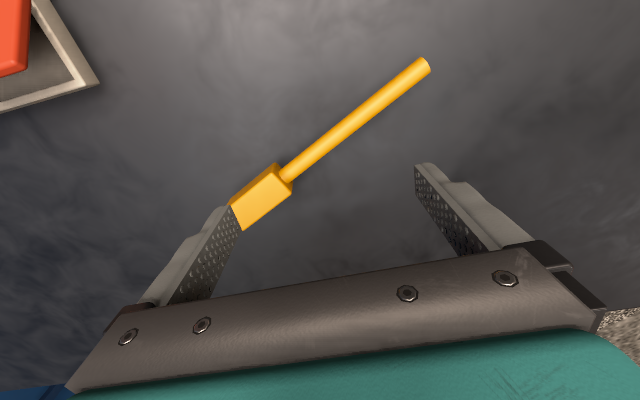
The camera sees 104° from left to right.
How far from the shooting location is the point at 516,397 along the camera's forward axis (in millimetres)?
36

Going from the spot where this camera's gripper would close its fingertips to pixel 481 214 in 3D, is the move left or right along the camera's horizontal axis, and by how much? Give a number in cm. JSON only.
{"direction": "right", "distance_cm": 5.8}

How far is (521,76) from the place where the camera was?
222 millimetres

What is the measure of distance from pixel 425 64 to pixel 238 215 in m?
0.22

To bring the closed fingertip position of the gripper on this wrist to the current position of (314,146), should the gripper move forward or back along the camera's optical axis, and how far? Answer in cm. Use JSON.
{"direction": "forward", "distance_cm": 8.1}

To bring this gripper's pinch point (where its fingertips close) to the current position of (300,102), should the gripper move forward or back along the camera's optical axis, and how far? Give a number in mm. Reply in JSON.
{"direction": "forward", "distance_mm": 81}

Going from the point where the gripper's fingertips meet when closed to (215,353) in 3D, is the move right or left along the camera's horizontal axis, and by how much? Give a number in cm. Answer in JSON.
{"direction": "left", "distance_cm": 2.4}

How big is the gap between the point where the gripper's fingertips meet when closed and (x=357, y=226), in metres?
0.16

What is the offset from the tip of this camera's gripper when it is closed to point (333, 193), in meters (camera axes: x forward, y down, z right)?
(0.128, -0.007, 0.014)

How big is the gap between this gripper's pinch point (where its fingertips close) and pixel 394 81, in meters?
0.13

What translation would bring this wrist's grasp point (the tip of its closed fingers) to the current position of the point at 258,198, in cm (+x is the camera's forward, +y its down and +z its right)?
(9.1, -0.1, -6.1)

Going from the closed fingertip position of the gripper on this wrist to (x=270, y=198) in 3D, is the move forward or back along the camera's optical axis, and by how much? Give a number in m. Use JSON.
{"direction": "forward", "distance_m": 0.092}

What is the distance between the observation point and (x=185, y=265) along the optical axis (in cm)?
10.9

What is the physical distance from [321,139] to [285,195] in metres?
0.06

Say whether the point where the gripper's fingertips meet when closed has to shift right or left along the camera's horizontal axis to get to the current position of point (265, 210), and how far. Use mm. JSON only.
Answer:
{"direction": "left", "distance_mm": 56}

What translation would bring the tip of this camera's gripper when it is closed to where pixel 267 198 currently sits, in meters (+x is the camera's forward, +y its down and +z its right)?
(0.092, -0.001, -0.052)

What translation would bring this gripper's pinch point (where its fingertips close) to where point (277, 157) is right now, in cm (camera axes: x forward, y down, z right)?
(10.8, -4.4, -4.5)

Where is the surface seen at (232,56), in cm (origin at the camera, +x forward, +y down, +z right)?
(21.6, -12.4, -7.6)

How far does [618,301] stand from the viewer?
1.203 ft
